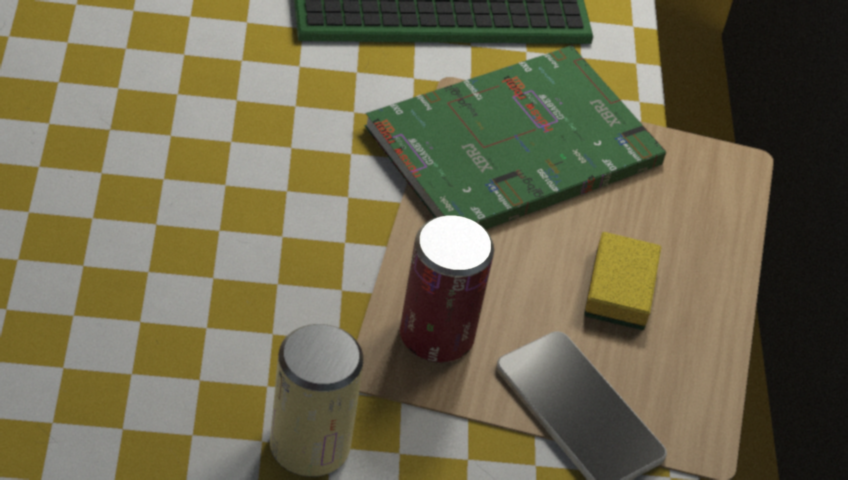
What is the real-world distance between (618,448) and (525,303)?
0.567 ft

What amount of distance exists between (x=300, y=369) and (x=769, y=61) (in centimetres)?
153.5

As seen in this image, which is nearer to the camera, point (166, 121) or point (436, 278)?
point (436, 278)

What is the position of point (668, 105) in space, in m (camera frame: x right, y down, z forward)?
(0.395, -0.217, 2.966)

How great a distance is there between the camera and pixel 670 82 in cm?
300.4

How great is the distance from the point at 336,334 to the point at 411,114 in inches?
14.94

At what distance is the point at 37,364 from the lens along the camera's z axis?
5.004ft

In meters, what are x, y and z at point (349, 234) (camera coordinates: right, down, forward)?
(-0.068, -0.005, 1.664)

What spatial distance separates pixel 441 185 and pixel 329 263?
0.440ft

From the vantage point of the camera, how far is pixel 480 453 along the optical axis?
151.8 centimetres

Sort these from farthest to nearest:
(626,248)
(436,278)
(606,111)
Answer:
(606,111) > (626,248) > (436,278)

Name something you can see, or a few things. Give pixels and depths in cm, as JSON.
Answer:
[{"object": "book", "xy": [514, 139], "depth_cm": 174.3}, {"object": "can", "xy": [446, 288], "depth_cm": 149.6}]

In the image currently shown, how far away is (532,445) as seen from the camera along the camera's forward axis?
1.530 m

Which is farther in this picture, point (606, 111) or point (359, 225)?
point (606, 111)

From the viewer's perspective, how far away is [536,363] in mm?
1575

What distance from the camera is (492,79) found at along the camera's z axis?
179.6 centimetres

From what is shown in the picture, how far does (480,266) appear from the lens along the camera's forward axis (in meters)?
1.491

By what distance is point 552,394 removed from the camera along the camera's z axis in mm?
1555
